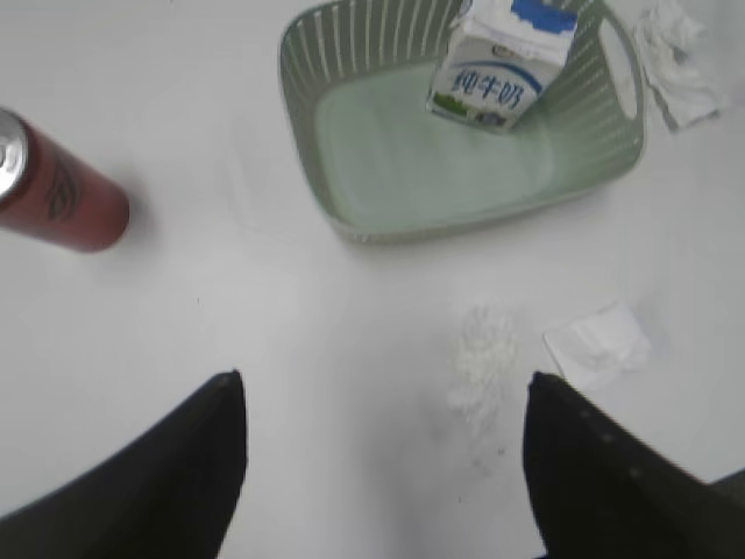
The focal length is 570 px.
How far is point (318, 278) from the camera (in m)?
0.411
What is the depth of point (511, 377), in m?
0.412
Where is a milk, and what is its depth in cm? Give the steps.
Pixel: (508, 49)
Edges: (450, 44), (554, 79)
Size in the image = √((554 − 450)² + (79 − 44)²) = 110 px
Actual size ≈ 6.9 cm
Depth = focal length × actual size ÷ size in the image = 570 × 6.9 ÷ 110 = 35.8 cm
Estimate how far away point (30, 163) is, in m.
0.270
